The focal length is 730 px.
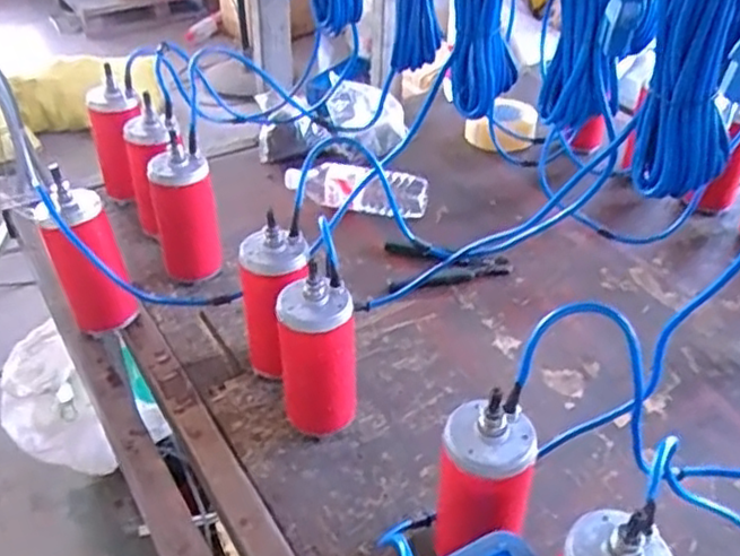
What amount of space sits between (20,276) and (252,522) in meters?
1.630

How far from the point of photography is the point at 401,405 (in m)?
0.824

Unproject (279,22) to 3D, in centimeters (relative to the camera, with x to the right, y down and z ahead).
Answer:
(-13.9, -39.5, 113.0)

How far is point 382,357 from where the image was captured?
0.893 meters

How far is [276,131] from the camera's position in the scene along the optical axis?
1.199 meters

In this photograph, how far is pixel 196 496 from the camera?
1.440m

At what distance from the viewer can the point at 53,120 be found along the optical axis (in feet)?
8.165

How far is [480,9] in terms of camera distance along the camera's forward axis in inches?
26.97

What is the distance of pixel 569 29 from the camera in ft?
1.962

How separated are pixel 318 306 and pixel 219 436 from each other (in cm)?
20.3

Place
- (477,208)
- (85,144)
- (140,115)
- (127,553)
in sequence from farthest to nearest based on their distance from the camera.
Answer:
(85,144) > (127,553) > (477,208) > (140,115)

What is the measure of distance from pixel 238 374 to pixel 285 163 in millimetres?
463

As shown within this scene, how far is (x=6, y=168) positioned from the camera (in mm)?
1659

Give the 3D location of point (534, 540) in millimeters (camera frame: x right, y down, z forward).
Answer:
(153, 244, 677)

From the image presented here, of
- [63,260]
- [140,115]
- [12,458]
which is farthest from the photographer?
[12,458]

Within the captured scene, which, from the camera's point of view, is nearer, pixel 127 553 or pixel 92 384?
pixel 92 384

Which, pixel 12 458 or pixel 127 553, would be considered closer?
pixel 127 553

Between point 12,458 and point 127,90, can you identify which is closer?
point 127,90

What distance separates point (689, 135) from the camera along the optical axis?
0.561 metres

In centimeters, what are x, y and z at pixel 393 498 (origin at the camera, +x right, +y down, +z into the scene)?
(2.4, 22.1, 73.3)

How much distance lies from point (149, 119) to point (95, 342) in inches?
11.73

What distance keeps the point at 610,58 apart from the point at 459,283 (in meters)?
0.433

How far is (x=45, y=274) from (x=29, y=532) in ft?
2.615
